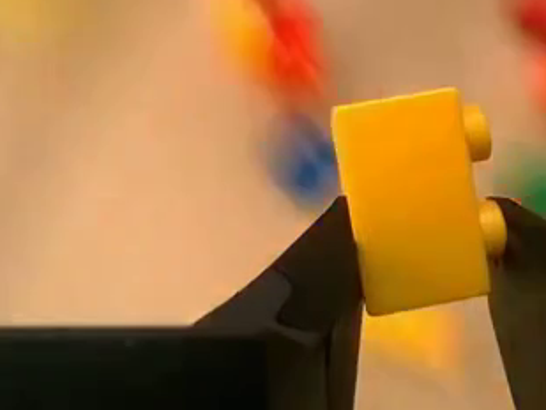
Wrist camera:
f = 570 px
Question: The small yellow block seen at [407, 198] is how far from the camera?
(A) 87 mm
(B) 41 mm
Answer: (A) 87 mm

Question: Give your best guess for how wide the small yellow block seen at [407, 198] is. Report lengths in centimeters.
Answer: 2.0 cm

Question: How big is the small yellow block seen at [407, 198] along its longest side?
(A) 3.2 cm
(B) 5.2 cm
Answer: (A) 3.2 cm

